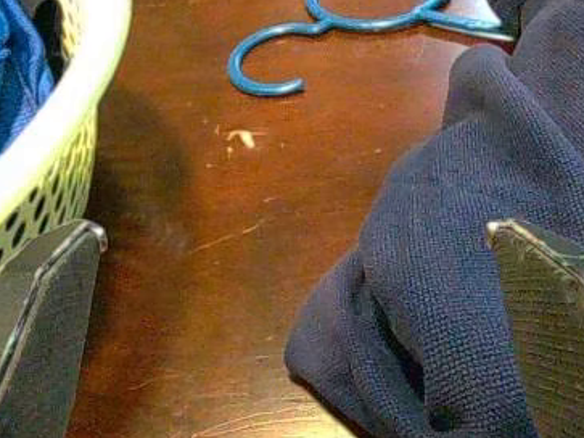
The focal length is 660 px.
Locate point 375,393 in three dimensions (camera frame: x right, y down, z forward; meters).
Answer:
(0.023, 0.048, 0.187)

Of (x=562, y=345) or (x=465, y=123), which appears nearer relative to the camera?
(x=562, y=345)

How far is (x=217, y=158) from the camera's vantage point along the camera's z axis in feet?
1.014

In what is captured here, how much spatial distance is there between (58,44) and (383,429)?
22.5 centimetres

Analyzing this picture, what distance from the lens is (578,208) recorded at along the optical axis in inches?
7.00

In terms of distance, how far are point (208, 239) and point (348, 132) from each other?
83mm

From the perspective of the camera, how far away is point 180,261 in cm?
27.3

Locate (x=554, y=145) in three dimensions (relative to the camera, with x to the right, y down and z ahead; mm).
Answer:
(73, -21, 187)

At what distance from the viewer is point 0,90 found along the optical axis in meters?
0.257

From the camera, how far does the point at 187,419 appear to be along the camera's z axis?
22.9 centimetres

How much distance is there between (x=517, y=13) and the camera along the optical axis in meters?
0.289

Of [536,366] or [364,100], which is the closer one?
[536,366]

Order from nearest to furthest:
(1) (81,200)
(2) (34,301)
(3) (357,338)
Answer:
(2) (34,301) → (3) (357,338) → (1) (81,200)

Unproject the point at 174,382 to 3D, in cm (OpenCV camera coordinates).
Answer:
(-4.3, 5.8, 23.8)

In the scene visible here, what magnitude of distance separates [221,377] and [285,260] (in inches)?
2.12

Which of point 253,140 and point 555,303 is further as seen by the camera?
point 253,140

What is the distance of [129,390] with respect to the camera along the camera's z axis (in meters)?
0.240

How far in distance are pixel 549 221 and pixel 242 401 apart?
117mm

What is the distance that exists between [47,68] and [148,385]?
0.147m

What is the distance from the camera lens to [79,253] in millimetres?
96

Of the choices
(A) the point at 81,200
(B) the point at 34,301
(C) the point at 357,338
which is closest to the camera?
(B) the point at 34,301

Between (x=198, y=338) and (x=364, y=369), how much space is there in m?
0.080

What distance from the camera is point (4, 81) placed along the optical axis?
261mm
